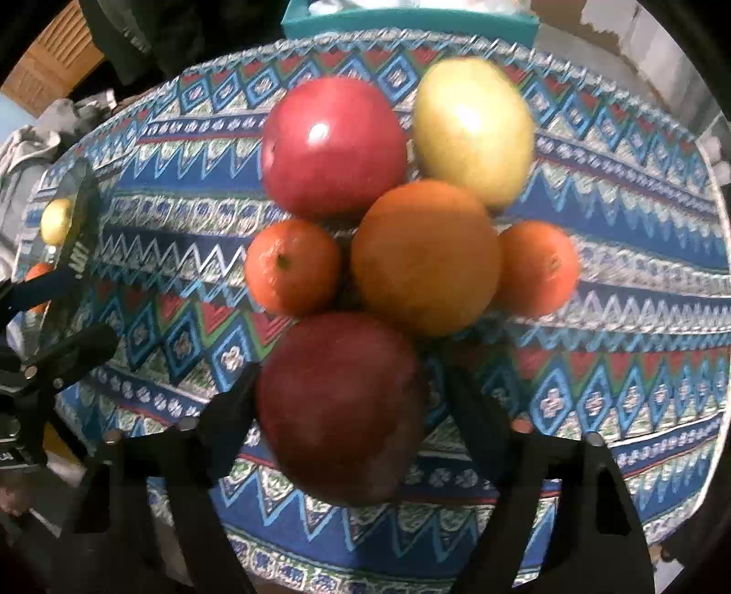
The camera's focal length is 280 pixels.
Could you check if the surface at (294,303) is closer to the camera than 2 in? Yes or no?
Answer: no
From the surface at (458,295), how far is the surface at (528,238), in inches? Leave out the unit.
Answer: 1.8
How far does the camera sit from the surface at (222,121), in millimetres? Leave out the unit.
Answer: 174
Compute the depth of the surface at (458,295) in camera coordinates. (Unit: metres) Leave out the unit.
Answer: 0.093
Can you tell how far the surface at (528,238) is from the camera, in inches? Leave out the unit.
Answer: 4.0
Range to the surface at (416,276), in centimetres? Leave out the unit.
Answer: 9.5
